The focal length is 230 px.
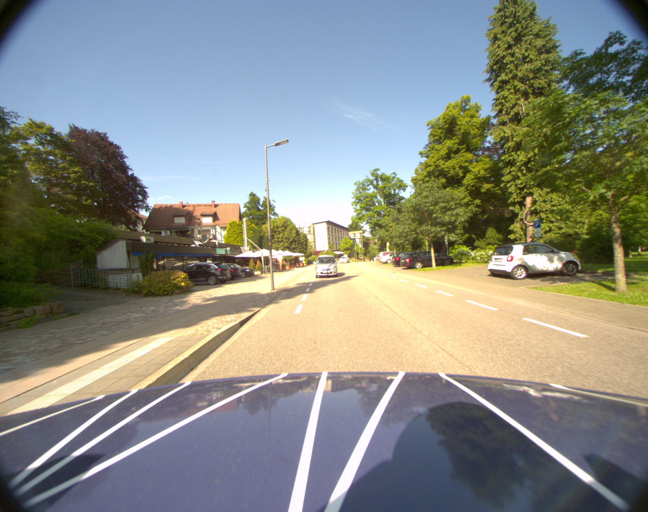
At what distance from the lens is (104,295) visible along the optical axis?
10.1 meters

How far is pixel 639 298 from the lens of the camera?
6265 millimetres

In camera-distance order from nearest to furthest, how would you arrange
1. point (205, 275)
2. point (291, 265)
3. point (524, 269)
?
1. point (524, 269)
2. point (205, 275)
3. point (291, 265)

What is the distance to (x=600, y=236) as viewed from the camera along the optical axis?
11573 millimetres

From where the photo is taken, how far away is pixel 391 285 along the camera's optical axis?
11.6 m

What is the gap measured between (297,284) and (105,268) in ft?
34.1

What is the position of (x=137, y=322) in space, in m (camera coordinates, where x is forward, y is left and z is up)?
(6.41, 5.29, -1.79)

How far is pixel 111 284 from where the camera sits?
11.1m

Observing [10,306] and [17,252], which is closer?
[10,306]

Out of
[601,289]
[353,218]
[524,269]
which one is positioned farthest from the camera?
[353,218]

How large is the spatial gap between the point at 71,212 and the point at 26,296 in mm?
35116

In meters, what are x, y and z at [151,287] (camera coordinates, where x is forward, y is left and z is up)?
(10.04, 7.68, -1.29)

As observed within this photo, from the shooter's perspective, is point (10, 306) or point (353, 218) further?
point (353, 218)

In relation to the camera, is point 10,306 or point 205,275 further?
point 205,275

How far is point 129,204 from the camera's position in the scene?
39.2m

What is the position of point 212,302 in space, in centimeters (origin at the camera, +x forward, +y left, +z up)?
(912, 452, -177)

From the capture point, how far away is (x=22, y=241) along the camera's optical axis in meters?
6.85

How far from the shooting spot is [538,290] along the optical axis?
8052 mm

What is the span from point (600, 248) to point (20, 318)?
889 inches

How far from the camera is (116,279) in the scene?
36.8 ft

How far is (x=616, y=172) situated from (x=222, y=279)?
1806 centimetres

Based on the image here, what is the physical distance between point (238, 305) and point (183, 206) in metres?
54.4

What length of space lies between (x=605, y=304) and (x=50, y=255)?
21307 mm
